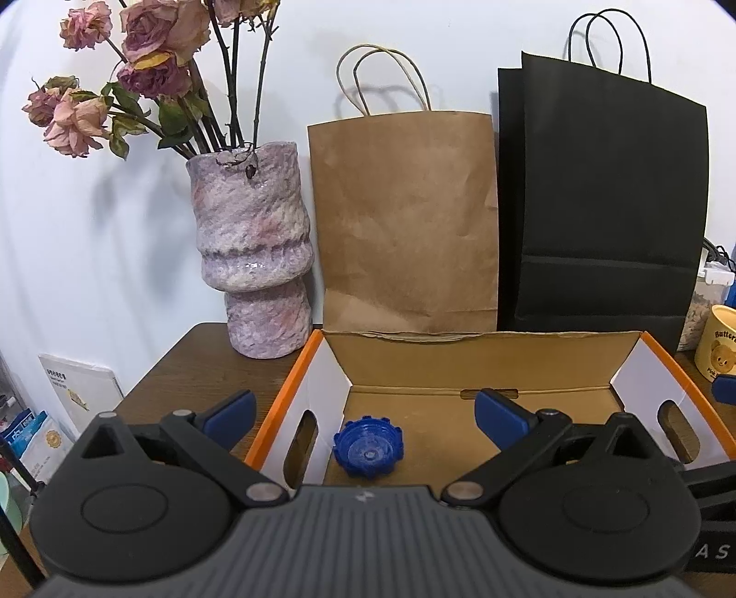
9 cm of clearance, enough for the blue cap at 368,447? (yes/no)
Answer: yes
